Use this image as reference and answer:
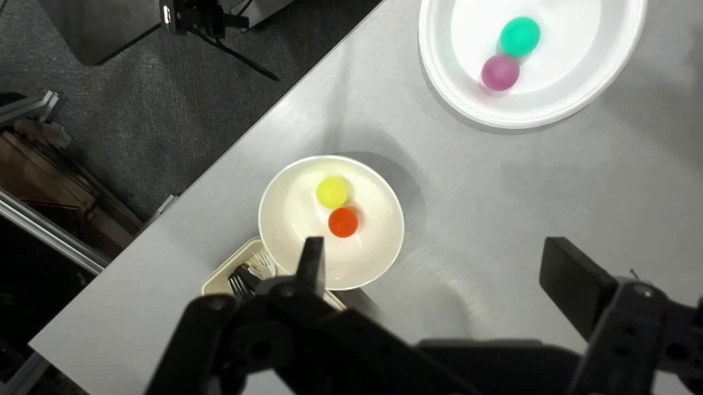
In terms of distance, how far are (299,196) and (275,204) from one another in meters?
0.037

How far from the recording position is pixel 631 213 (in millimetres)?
501

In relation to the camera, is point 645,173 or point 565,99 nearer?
point 565,99

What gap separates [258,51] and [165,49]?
0.300 m

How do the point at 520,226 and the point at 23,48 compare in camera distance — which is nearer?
the point at 520,226

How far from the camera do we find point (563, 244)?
14.6cm

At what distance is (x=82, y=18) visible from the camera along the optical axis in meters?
0.509

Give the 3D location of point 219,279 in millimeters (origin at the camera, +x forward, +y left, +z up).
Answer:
(588, 194, -119)

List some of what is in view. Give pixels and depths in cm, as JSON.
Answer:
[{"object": "white bowl", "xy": [376, 249], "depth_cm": 51.9}, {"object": "orange-red ball", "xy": [342, 222], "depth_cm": 51.2}, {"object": "yellow ball", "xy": [331, 192], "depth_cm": 49.9}]

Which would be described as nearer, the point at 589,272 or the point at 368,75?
the point at 589,272

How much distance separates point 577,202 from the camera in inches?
19.91

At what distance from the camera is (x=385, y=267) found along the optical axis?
0.490 meters

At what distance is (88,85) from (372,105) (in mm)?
1271

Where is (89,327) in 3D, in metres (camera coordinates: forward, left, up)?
(0.695, 0.455, -0.222)

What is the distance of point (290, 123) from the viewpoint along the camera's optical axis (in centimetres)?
51.7

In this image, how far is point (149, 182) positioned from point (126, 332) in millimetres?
905

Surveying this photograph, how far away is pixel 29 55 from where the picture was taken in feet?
4.368

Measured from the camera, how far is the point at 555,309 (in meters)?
0.561
